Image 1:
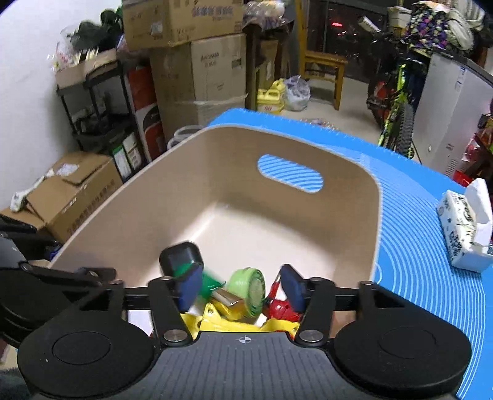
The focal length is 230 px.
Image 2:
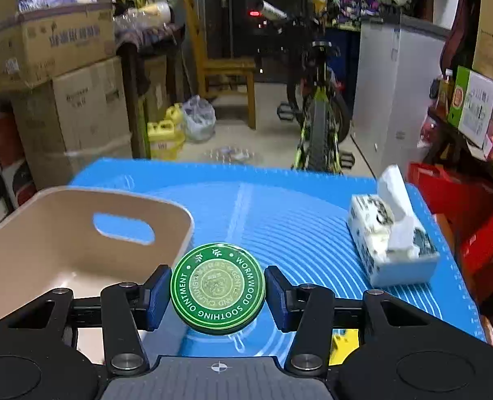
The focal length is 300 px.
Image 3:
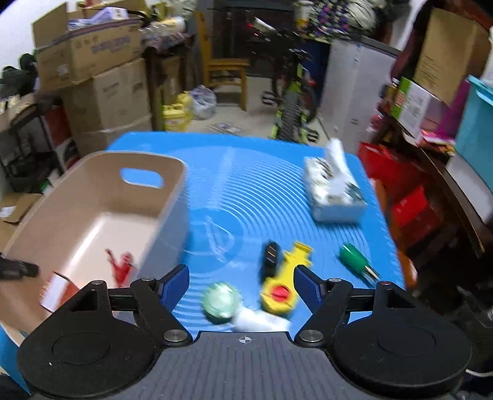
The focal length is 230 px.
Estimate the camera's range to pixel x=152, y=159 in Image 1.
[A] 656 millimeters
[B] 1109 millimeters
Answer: [B]
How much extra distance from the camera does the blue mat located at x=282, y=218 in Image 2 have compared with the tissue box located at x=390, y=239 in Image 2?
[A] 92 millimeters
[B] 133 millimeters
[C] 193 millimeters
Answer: [B]
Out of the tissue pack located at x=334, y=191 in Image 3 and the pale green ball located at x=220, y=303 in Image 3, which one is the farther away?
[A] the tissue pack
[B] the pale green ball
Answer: [A]
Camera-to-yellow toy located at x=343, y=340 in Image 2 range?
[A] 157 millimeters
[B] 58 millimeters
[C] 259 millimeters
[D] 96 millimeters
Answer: [C]
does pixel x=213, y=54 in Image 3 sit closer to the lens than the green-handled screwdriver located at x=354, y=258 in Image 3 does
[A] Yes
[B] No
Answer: [B]
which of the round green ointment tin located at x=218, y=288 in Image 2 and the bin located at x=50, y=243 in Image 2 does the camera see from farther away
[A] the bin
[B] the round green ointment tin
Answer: [A]
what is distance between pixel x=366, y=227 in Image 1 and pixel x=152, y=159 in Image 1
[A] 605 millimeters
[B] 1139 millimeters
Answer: [B]
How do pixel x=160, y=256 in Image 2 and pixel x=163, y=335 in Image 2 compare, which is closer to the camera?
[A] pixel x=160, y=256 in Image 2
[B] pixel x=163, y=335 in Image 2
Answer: [B]
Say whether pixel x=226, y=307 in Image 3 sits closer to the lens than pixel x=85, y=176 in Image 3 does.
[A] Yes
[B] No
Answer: [A]
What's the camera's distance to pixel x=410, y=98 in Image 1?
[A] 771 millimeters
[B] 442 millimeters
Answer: [A]
